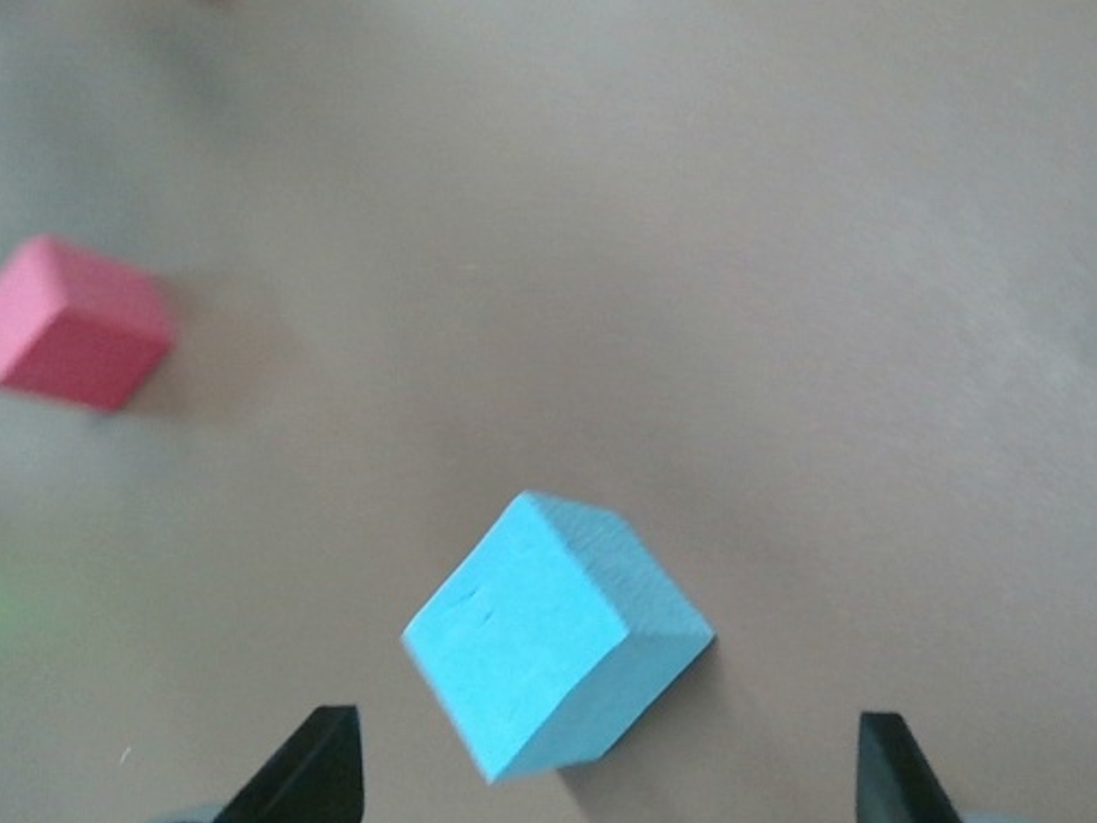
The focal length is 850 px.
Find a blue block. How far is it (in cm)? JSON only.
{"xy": [559, 631], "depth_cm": 24.2}
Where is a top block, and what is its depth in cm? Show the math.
Location: (73, 326)
Opposite edges: (58, 398), (89, 249)
Size in pixels = √((89 − 58)² + (398 − 249)²) = 152 px
Real size ≈ 8.1 cm
Depth = focal length × real size ÷ size in pixels = 850 × 8.1 ÷ 152 = 45.3 cm
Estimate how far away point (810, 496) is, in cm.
28.0
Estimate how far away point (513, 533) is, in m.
0.257
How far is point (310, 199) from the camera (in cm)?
43.2
